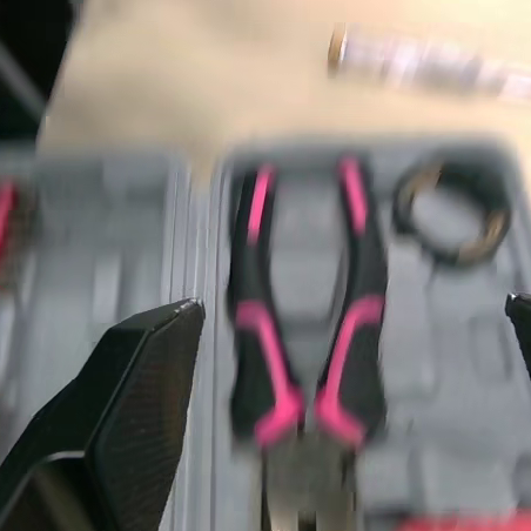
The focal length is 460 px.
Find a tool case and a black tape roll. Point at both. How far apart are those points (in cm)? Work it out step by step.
Tool case: pixel (129, 240), depth: about 18.5 cm
Black tape roll: pixel (469, 179), depth: about 19.3 cm
Difference across the image: about 14.1 cm
Depth difference = 19.3 - 18.5 = 0.8 cm
Distance = sqrt(difference across the image^2 + depth difference^2) = sqrt(14.1^2 + 0.8^2) = 14.1 cm
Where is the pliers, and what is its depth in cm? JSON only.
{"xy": [310, 501], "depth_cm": 14.5}
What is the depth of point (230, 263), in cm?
17.6
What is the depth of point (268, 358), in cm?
16.0
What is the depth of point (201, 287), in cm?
17.3
